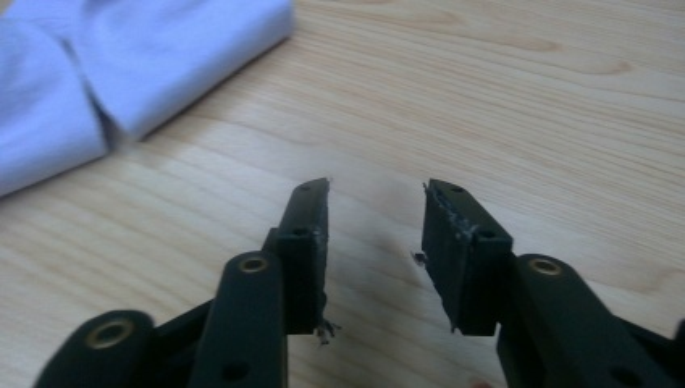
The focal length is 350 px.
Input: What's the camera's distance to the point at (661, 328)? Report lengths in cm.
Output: About 11.3 cm.
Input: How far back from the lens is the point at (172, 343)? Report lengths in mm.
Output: Close to 62 mm.
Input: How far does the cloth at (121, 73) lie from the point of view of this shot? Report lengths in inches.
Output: The cloth at (121, 73) sits about 5.1 in away.
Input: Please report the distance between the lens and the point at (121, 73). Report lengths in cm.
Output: Approximately 12.9 cm.
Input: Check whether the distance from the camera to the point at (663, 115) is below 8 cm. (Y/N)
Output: N.
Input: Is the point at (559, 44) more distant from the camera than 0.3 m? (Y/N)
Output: N.
